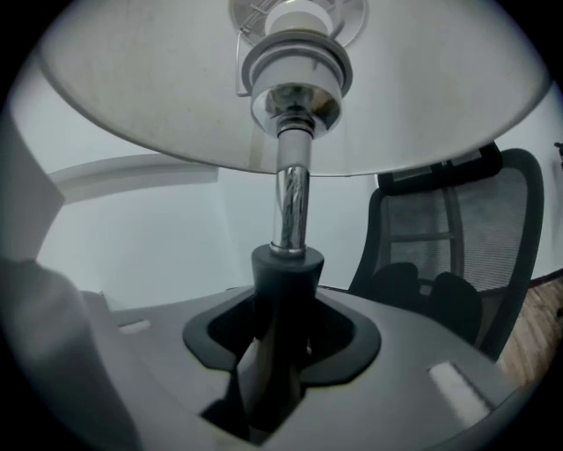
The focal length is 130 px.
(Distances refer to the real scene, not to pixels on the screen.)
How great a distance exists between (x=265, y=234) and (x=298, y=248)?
3.525 ft

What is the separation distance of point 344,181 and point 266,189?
0.649 meters

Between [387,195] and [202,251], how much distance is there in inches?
40.29

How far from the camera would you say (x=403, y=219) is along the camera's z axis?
302mm

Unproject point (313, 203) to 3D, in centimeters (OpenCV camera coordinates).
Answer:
(22.6, -15.1, 99.6)

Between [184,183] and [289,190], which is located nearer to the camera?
[289,190]

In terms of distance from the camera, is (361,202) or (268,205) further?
(268,205)

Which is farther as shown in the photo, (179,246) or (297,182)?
(179,246)

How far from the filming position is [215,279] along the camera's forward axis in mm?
829

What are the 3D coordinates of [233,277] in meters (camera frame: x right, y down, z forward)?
(-0.383, 0.412, 0.927)

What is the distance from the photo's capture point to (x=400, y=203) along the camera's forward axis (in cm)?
32.0

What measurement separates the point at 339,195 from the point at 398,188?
1.947ft

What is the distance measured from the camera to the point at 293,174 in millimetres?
71

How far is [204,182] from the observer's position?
2.763ft

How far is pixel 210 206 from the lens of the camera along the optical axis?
0.866m

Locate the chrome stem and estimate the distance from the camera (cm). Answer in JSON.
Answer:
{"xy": [290, 207], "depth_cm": 7.2}

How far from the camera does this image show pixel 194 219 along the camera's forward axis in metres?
0.784

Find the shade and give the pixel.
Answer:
[176,106]

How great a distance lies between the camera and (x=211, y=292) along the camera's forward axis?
0.796m
